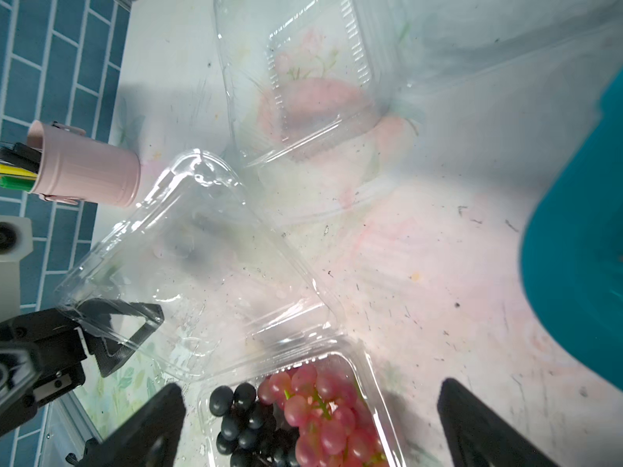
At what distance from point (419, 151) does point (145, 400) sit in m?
0.454

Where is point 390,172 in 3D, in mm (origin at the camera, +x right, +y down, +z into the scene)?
(64, -46, 217)

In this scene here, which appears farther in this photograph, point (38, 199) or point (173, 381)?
point (38, 199)

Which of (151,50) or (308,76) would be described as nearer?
(308,76)

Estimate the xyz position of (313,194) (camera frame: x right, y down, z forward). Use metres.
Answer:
(0.002, -0.034, 0.251)

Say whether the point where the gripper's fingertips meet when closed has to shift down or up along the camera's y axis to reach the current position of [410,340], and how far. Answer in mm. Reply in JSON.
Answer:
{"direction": "down", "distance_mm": 22}

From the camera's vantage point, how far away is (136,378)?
377mm

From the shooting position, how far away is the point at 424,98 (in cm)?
20.9

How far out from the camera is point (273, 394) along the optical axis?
20.8 cm

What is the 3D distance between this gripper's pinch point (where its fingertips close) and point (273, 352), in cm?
17.8

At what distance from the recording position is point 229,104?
0.320m

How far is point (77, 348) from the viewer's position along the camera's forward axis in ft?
0.681

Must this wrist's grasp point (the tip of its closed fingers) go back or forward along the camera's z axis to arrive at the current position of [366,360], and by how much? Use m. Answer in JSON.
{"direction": "forward", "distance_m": 0.119}

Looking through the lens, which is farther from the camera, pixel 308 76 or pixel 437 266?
pixel 308 76

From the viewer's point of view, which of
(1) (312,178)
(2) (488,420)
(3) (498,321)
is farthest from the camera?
(1) (312,178)

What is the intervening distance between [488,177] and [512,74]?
6.5 centimetres

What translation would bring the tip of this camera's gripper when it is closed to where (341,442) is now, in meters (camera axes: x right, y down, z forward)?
(0.023, 0.076, 0.077)

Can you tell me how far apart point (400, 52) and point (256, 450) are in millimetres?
324

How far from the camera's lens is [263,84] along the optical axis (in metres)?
0.295

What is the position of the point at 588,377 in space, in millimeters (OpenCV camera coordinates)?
(156, 76, 152)

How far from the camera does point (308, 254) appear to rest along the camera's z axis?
248 millimetres

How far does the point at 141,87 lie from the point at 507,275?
0.548 meters

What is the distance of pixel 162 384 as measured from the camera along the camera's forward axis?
345 millimetres

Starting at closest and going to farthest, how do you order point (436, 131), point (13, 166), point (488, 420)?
point (488, 420)
point (436, 131)
point (13, 166)

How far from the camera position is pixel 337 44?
0.251 metres

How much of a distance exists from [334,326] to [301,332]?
1.39 inches

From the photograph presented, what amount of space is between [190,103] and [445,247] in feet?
1.186
